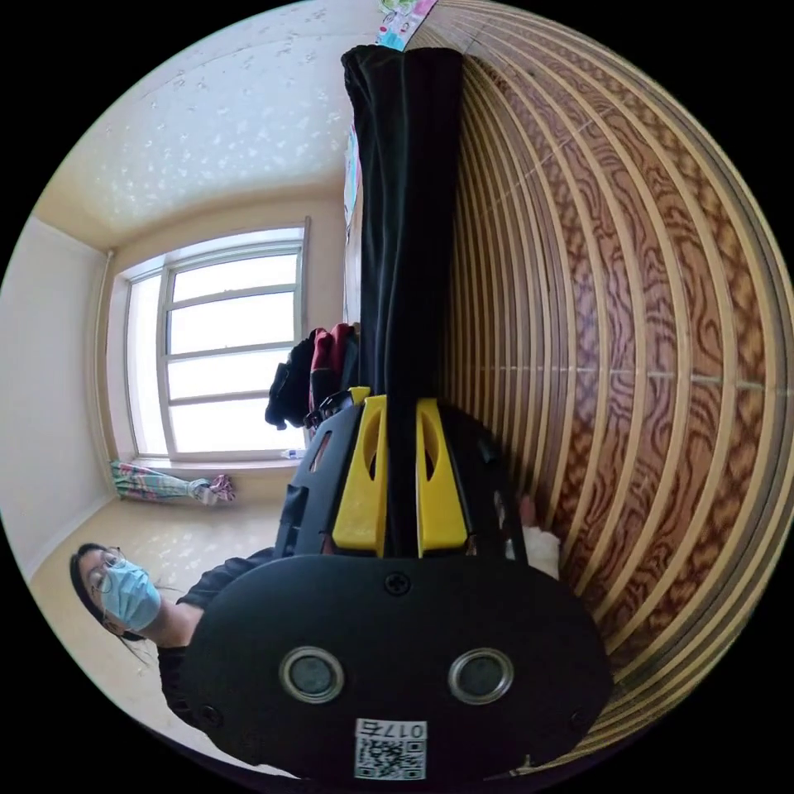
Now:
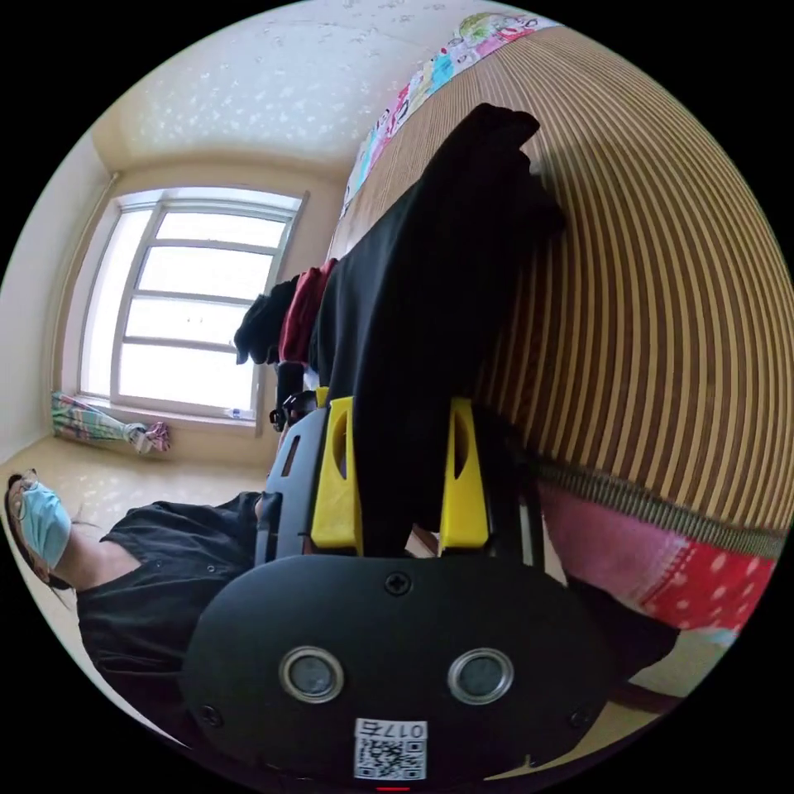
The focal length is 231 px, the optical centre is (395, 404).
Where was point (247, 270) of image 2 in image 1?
[271, 312]
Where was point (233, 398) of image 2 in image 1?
[287, 440]
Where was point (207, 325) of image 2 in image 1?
[245, 375]
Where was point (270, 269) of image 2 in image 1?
[293, 305]
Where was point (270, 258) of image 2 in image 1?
[290, 295]
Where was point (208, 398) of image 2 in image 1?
[263, 443]
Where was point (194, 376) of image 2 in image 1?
[245, 425]
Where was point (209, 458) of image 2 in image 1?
[275, 499]
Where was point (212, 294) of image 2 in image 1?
[243, 343]
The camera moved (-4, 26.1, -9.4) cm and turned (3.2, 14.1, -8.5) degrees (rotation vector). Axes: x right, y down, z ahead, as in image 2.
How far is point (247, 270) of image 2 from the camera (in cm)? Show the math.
Same point in image 1: (271, 312)
Lens distortion: too large to triangulate
Depth ≈ 141.6 cm
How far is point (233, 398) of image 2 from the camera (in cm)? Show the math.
Same point in image 1: (287, 440)
Lens distortion: too large to triangulate
Depth ≈ 155.3 cm
